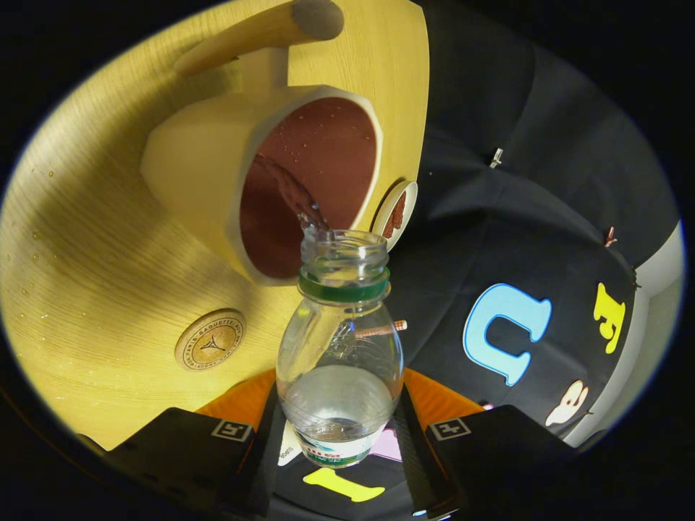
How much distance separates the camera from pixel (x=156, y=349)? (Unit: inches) 5.4 in from the camera.
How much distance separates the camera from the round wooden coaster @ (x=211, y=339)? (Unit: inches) 7.9 in from the camera.
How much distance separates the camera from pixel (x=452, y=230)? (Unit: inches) 29.6 in from the camera.
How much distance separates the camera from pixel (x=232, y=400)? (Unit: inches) 3.3 in from the camera.
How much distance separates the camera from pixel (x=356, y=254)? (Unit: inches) 3.2 in from the camera.
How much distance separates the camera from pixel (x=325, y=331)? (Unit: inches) 3.4 in from the camera.
